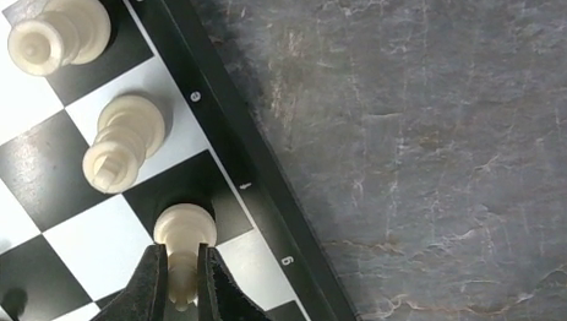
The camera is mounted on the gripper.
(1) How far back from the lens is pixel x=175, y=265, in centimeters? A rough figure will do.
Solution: 14 cm
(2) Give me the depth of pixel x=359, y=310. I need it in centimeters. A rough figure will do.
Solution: 21 cm
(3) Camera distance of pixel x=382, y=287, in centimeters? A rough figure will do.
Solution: 21 cm
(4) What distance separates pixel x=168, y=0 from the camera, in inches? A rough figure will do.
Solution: 6 in
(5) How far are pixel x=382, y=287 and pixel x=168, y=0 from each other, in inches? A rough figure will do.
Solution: 5 in
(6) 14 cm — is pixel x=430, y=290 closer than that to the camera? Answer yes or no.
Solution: No
